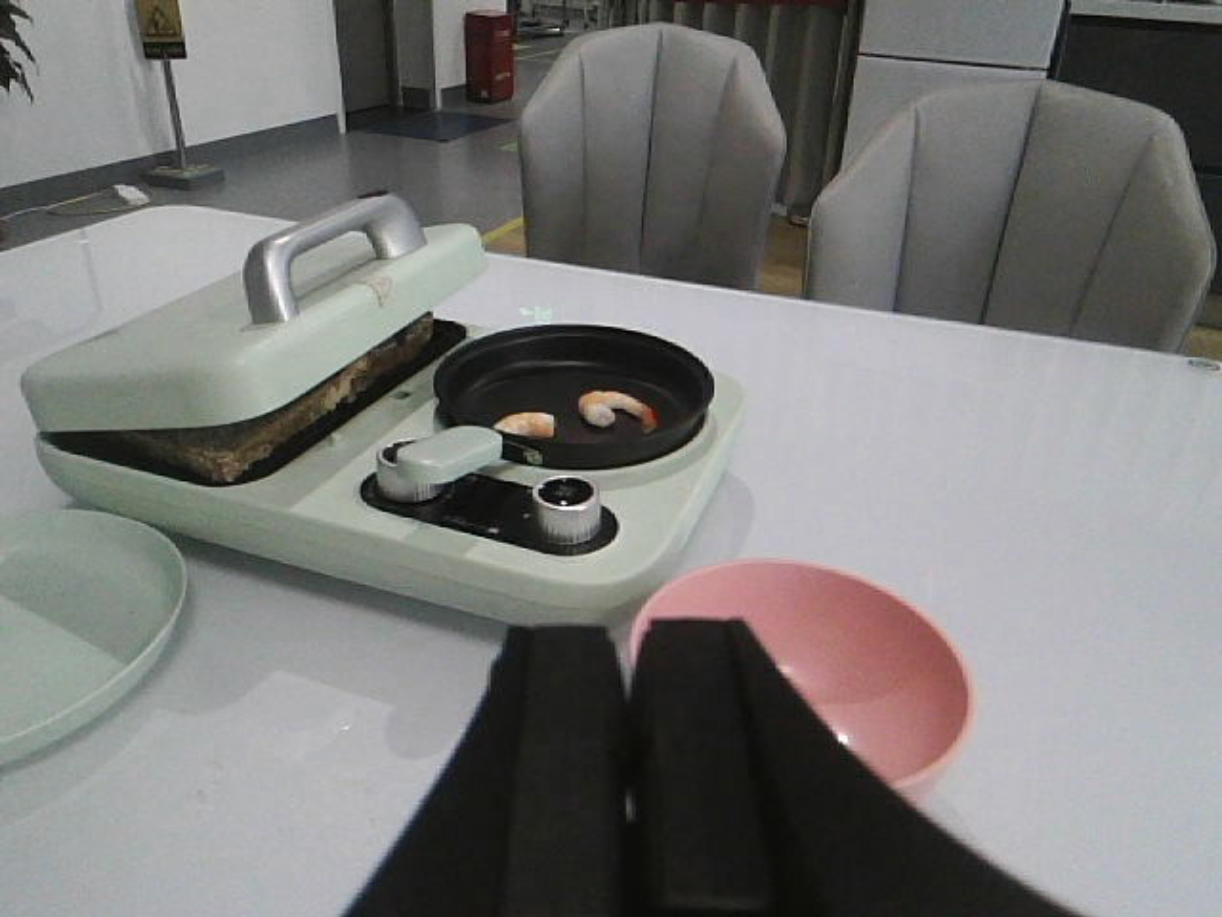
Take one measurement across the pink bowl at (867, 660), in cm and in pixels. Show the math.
Real span ≈ 12.8 cm
Opposite edges: (673, 582), (967, 728)
Span in pixels = √((967 − 673)² + (728 − 582)²) = 328 px
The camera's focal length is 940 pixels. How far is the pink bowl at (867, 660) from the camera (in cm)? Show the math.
Depth = focal length × real span ÷ span in pixels = 940 × 12.8 ÷ 328 = 36.7 cm
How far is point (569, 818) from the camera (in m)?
0.08
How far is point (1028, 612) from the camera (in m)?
0.50
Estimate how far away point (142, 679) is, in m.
0.43
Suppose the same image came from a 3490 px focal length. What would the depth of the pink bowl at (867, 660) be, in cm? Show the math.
Depth = focal length × real span ÷ span in pixels = 3490 × 12.8 ÷ 328 = 136.2 cm
